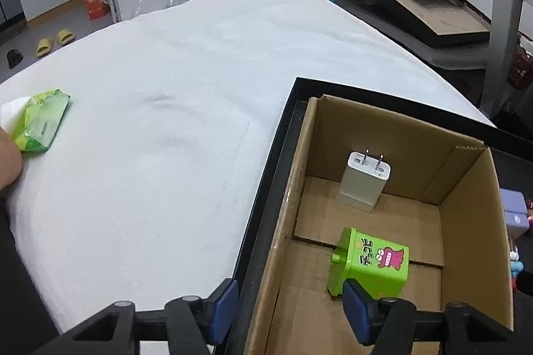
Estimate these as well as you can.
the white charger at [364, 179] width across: 3.6 centimeters
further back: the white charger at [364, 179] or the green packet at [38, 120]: the green packet
